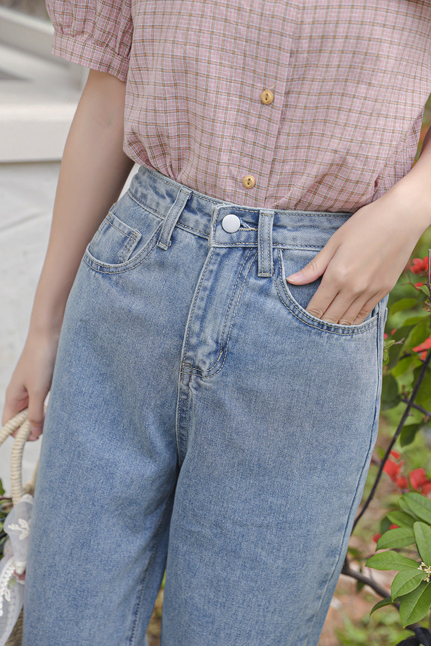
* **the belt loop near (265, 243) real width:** 0.014 m
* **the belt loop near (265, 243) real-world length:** 0.065 m
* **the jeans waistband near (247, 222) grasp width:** 0.041 m
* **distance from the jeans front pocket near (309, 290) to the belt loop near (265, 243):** 0.062 m
